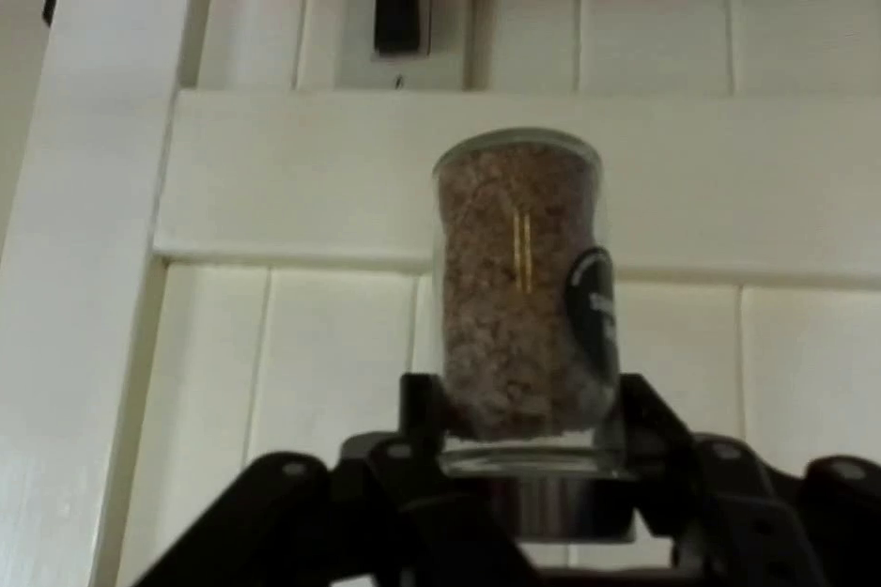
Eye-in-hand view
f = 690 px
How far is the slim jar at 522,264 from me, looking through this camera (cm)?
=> 15
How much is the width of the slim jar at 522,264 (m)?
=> 0.04
